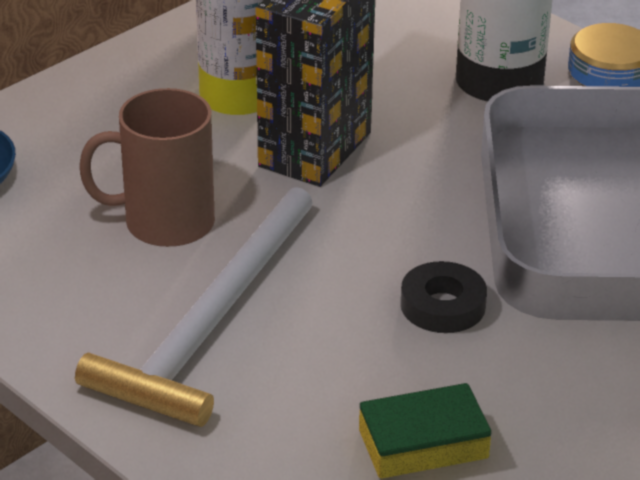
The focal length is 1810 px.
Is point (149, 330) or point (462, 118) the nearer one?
point (149, 330)

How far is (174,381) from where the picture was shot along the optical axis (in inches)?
55.58

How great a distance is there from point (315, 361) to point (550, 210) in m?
0.291

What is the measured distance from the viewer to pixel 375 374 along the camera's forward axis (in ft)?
4.776

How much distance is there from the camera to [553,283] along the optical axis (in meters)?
1.489

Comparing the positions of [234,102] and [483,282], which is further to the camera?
[234,102]

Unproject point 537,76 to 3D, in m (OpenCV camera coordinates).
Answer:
(0.212, -0.159, 1.766)

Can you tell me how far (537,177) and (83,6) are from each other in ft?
1.994

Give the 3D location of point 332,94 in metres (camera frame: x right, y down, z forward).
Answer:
(0.011, -0.129, 1.614)

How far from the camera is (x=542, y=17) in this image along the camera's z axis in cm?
172.5

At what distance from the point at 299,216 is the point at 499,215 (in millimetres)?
178

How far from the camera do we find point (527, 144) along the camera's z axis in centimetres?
170.8

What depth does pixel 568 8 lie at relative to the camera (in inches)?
124.77

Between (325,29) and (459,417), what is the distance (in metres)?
0.378

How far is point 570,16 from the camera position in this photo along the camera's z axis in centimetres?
314.8

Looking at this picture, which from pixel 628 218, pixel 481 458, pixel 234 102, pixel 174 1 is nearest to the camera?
pixel 481 458

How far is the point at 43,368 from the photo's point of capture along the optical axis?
4.782ft
